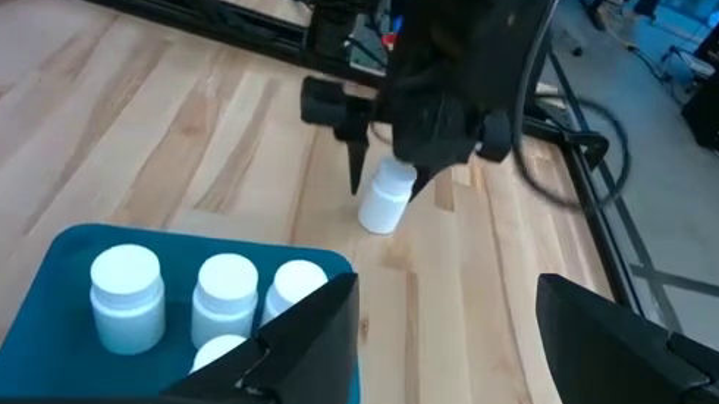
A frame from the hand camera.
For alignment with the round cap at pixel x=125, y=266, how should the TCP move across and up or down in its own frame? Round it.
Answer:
Left: 18 cm, down: 7 cm.
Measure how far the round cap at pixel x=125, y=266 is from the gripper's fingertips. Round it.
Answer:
~25 cm.
